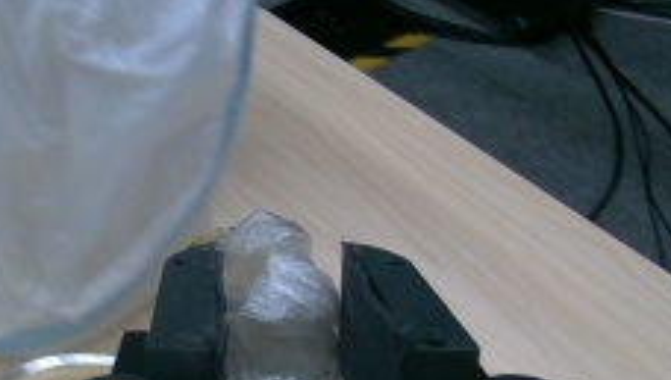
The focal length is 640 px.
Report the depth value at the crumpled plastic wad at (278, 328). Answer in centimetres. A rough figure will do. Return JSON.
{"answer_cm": 10}
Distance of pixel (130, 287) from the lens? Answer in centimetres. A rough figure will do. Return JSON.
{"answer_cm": 34}
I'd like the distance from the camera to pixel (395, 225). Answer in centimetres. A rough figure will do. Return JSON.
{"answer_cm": 47}
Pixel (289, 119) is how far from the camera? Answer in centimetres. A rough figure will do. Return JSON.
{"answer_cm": 54}
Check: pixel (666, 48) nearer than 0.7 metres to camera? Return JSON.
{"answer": false}
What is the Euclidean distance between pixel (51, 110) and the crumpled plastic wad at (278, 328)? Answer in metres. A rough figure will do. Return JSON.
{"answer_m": 0.18}
